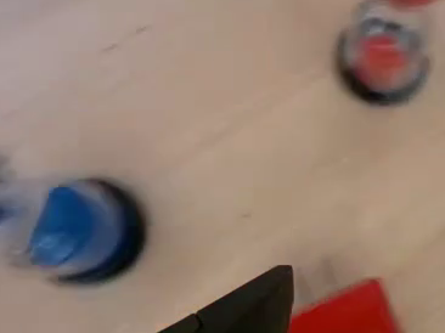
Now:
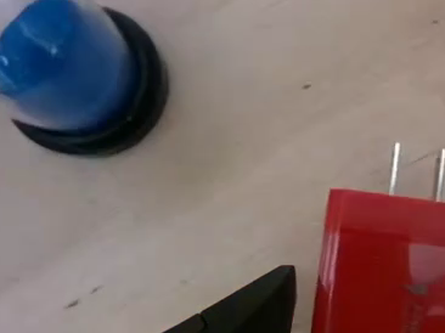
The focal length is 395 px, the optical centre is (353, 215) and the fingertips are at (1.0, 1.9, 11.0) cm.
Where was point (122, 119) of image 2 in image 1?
[121, 256]
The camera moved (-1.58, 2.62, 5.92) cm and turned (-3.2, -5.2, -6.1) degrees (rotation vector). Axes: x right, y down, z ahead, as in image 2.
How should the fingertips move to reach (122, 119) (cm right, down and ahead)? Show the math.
Same point in image 1: (121, 256)
Lens distortion: small
With the camera's turn undone = (121, 256) rotated by (3.2, 5.2, 6.1) degrees = (166, 211)
Disparity in y = 211 - 119 = 92 px
Pixels from centre = 211 - 215 = -4 px
Depth = (focal length · move down - pixels from centre · move ahead) / disparity = (395 · 2.62 - (-4) · 5.92) / 92 = (1034.9 - (-23.68)) / 92 = 1058.58 / 92 = 11.5 cm
Right of the camera = (x - centre x) · depth / focal length = (122 - 353) · 11.5 / 395 = -6.7 cm
Down from the camera = (y - centre y) · depth / focal length = (119 - 215) · 11.5 / 395 = -2.8 cm
From the fingertips = (right, down, depth) - fingertips = (-6.7, -2.8, 11.5) - (1.0, 1.9, 11.0) = (-7.7, -4.7, 0.5) cm
Would closing now pinch that exact spot? no
